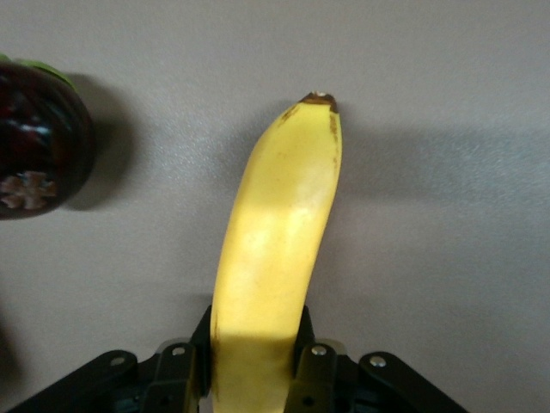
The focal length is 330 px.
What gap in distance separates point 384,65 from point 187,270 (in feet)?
0.428

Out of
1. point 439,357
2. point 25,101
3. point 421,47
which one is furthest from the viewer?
point 439,357

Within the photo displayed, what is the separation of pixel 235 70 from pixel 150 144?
0.168 feet

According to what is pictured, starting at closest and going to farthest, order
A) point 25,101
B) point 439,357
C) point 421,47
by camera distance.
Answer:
1. point 25,101
2. point 421,47
3. point 439,357

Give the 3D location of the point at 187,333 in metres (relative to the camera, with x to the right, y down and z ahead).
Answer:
(-0.046, 0.063, 0.169)

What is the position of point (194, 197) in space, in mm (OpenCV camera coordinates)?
(-39, -6, 157)

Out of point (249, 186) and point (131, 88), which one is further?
point (131, 88)

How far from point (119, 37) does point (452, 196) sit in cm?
16.6

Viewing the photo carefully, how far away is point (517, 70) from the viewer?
5.51 inches

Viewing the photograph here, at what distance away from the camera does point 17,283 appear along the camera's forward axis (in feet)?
0.559

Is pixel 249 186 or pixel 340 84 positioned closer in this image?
pixel 249 186

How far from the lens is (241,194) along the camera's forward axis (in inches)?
4.81

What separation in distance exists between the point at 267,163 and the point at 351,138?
0.050 m

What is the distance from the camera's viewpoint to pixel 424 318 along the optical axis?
0.160 metres

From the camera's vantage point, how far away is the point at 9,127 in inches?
4.22

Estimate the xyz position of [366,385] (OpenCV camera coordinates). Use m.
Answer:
(0.028, 0.056, 0.105)

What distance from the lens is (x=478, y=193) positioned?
0.489ft

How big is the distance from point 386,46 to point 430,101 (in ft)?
0.100

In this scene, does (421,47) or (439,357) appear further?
(439,357)

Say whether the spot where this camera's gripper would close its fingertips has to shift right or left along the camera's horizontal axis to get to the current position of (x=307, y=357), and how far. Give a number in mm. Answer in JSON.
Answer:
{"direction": "right", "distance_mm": 20}

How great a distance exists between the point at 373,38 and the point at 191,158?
9.6 cm

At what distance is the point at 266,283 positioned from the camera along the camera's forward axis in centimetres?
11.8

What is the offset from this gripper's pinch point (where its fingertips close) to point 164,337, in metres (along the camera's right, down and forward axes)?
(-0.048, 0.003, 0.006)

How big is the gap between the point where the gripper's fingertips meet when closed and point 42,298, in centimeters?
11.3

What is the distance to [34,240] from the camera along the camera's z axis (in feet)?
0.544

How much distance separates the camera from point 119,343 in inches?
6.78

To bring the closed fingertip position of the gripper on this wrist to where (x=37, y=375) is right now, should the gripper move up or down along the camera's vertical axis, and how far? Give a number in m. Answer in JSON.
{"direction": "down", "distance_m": 0.027}
